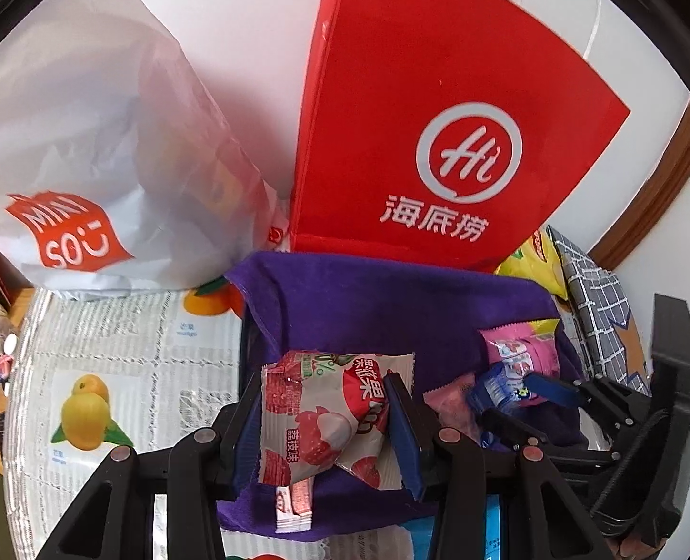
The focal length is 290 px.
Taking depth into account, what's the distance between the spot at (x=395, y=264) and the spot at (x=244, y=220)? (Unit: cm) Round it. About 14 centimeters apart.
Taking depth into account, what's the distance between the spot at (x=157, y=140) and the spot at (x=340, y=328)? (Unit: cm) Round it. About 20 centimeters apart.
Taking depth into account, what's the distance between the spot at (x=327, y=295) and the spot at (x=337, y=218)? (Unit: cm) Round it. About 7 centimeters apart.
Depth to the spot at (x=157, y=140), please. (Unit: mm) It's about 115 millimeters away.
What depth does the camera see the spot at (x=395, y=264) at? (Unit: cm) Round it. Around 26 centimeters.
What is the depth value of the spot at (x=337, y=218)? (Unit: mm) 225 millimeters.
